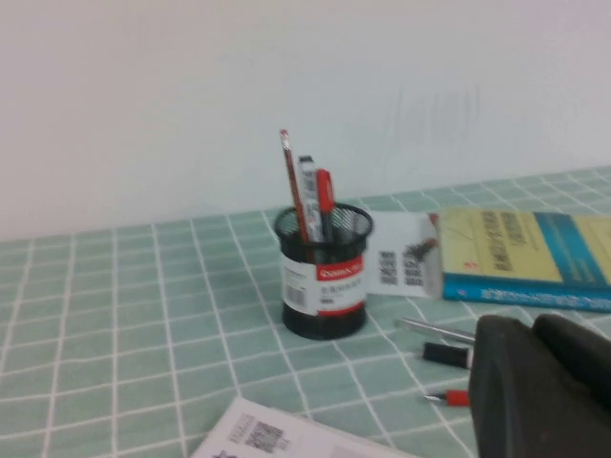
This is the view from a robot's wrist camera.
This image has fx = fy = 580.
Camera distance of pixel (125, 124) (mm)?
713 millimetres
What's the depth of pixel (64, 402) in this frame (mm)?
471 millimetres
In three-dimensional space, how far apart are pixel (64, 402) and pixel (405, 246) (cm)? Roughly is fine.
41 centimetres
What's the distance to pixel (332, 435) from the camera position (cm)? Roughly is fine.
41 centimetres
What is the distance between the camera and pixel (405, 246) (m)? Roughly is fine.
0.71 metres
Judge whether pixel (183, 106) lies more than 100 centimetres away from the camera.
Nope
